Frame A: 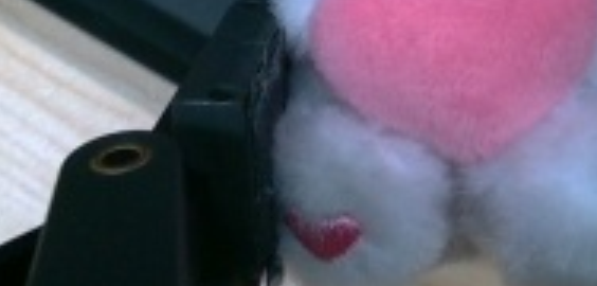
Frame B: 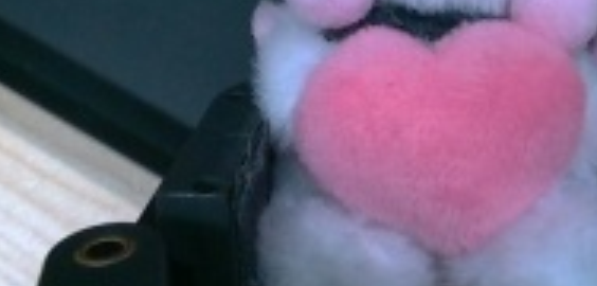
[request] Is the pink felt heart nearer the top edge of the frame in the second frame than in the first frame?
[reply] no
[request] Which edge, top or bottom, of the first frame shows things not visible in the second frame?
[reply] bottom
